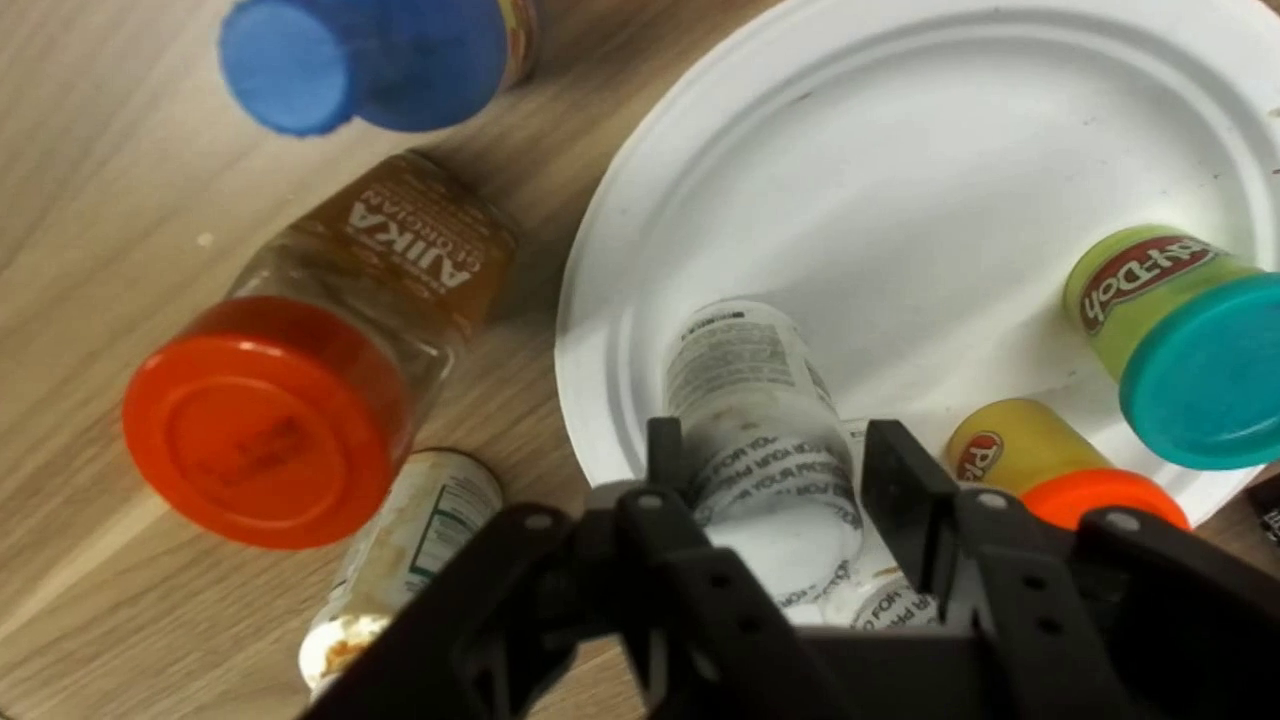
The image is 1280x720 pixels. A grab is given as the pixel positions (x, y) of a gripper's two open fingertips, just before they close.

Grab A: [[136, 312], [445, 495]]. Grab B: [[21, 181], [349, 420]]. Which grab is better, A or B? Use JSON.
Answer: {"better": "A", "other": "finger_hits_object"}

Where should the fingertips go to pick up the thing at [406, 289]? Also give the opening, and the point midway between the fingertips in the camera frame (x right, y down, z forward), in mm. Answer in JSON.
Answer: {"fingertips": [[172, 270], [468, 453]], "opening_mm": 66, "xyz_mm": [-63, 1, 147]}

